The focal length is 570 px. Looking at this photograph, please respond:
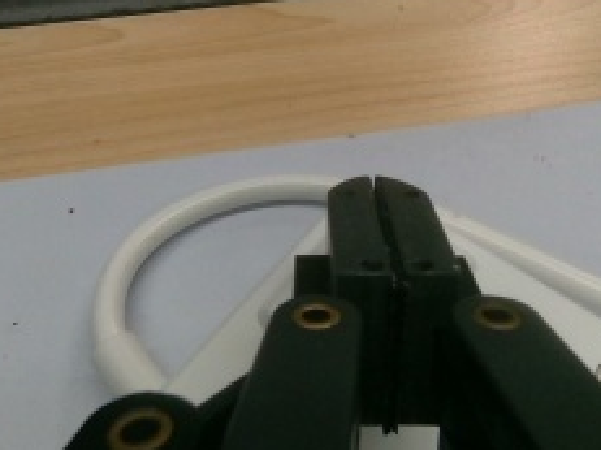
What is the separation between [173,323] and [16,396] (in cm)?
3.6

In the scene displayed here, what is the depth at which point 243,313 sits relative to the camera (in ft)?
0.305

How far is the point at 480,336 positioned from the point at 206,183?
106 millimetres

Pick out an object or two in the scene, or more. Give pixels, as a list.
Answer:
- white cable (154,235)

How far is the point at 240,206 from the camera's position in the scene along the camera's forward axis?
153 millimetres

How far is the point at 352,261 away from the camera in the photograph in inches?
3.23

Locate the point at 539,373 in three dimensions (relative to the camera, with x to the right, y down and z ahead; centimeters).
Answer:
(2.6, 1.6, 6.1)

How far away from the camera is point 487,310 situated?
7.3cm

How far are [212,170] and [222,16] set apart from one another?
0.341 ft

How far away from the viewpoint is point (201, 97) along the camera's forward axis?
209 millimetres

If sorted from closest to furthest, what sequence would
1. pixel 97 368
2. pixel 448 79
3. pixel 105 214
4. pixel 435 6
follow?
pixel 97 368 → pixel 105 214 → pixel 448 79 → pixel 435 6

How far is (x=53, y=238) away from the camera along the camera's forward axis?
150mm

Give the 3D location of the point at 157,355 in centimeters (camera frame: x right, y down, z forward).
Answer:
(-3.3, 3.0, 13.2)

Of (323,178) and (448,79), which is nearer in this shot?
(323,178)

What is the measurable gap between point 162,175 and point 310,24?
0.360 ft

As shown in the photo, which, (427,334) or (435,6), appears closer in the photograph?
(427,334)

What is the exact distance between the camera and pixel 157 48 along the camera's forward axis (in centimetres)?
22.4

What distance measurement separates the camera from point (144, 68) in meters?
0.217
